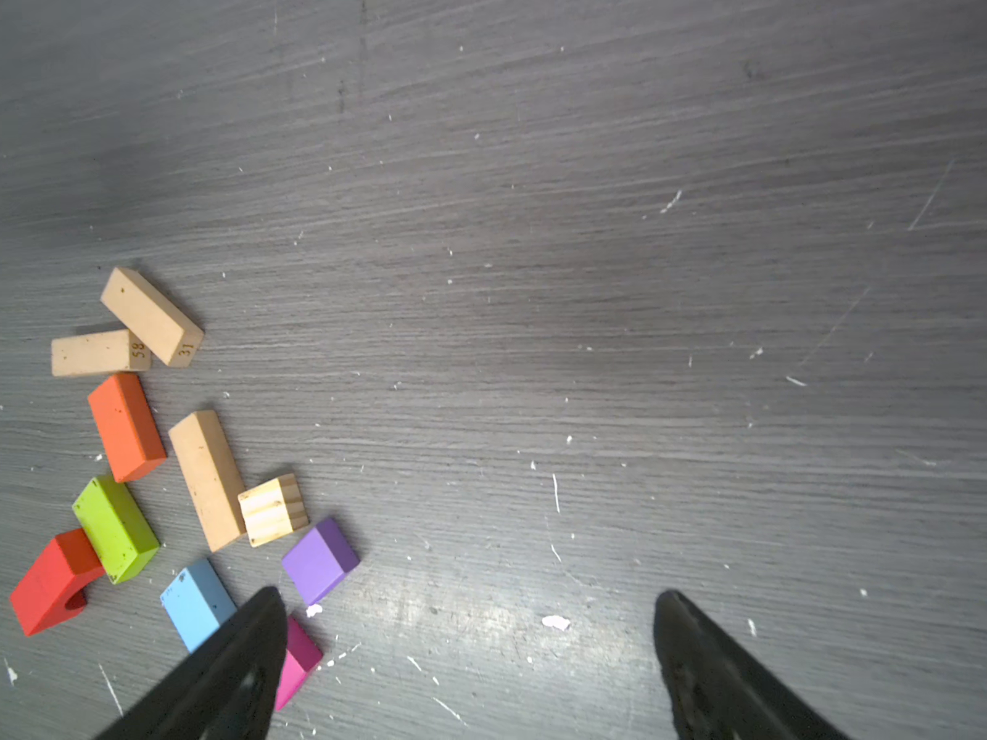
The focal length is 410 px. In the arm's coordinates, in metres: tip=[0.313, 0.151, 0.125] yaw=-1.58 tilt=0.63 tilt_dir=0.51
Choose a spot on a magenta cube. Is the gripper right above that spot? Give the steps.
Magenta cube: at (297, 659)
Where the gripper would land: (547, 499)
Offset right in the image ~ -0.131 m
Offset up in the image ~ -0.084 m
Image right, in the arm's axes = (cos(yaw), sin(yaw)) = (cos(-1.58), sin(-1.58)) = (-0.009, -1.000)
Image up, in the arm's axes = (-sin(yaw), cos(yaw)) = (1.000, -0.009)
Move = offset right * image right + offset up * image up = -0.131 * (-0.009, -1.000) + (-0.084) * (1.000, -0.009) = (-0.083, 0.132) m
Target = tip + move = (0.313, 0.151) + (-0.083, 0.132) = (0.230, 0.283) m
Length of the move = sqrt((-0.083)**2 + 0.132**2) = 0.156 m
Lined up (within 0.02 m)? 0.156 >= 0.02, so no
